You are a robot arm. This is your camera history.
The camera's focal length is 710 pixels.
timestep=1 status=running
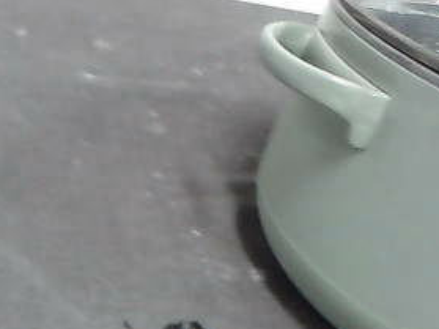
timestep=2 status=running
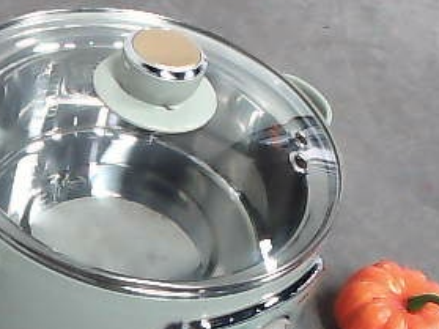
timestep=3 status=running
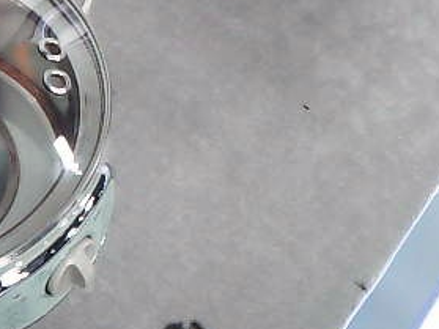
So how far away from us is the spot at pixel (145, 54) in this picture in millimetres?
roughly 601 mm

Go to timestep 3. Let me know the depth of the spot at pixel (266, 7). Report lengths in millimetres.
roughly 656 mm

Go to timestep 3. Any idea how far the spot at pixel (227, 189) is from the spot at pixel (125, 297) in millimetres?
roughly 119 mm

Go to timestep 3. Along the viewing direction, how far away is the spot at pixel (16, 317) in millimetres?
roughly 399 mm

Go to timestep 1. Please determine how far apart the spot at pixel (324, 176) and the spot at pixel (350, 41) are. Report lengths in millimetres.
roughly 58 mm

